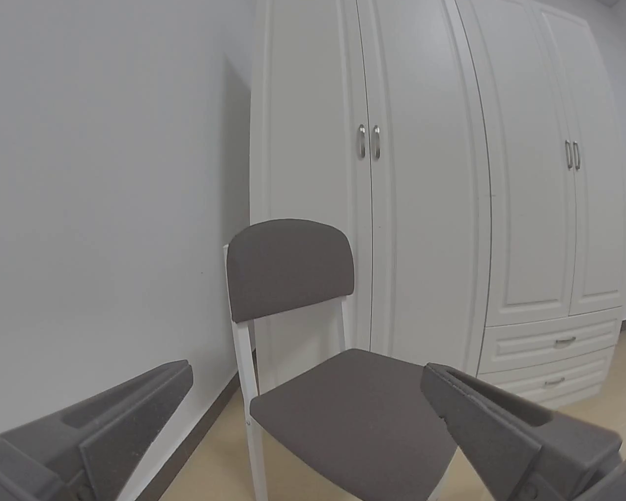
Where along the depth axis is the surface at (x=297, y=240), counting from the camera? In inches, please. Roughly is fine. ~23 inches.
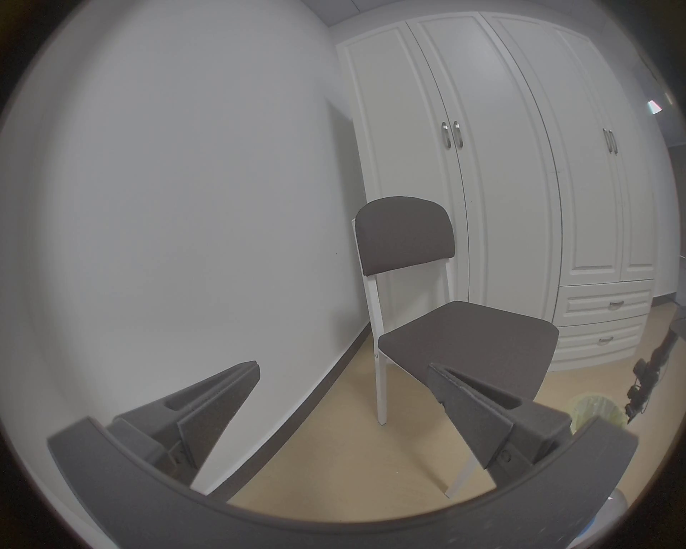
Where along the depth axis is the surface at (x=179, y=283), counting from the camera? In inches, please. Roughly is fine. ~13 inches.
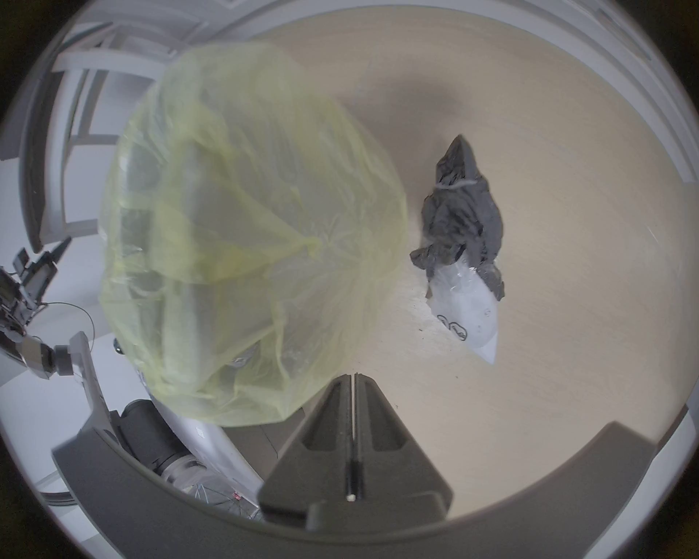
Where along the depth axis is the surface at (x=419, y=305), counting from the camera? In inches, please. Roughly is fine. ~10 inches.
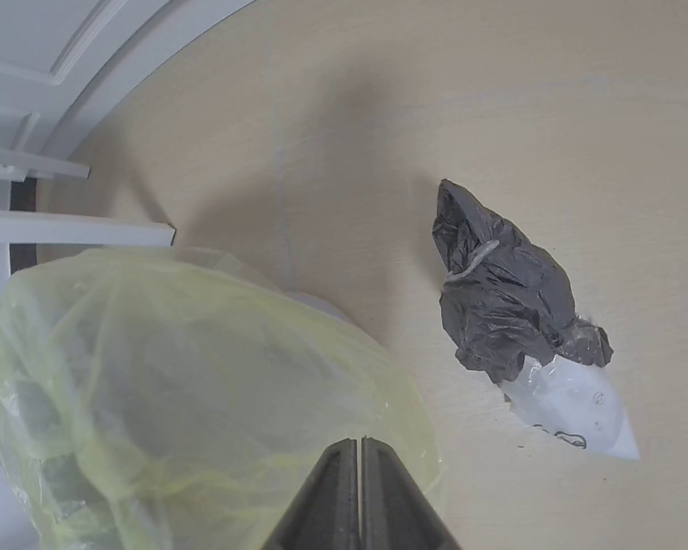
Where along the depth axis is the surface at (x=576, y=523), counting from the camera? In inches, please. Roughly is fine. ~8 inches.
